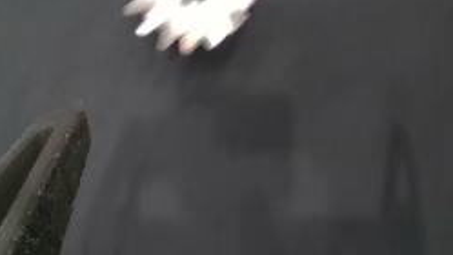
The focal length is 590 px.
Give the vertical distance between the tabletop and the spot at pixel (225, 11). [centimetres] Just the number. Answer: 2.3
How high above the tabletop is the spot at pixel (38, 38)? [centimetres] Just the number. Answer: 0.0
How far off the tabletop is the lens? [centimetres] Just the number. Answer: 22.3
